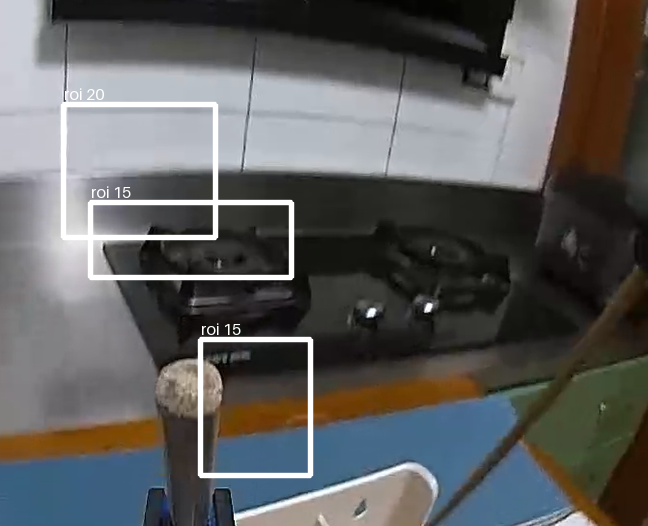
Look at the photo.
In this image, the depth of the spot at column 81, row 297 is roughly 78.5 cm.
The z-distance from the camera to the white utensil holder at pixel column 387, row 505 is 33.9 cm.
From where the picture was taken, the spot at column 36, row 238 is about 93.0 cm away.
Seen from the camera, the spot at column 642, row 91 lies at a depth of 127.6 cm.
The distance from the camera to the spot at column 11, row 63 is 82.2 cm.
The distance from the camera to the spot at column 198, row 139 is 103.9 cm.
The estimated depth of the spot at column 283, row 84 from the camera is 107.5 cm.
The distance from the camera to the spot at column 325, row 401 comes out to 63.6 cm.
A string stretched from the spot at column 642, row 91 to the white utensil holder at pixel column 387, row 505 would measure 133.8 cm.
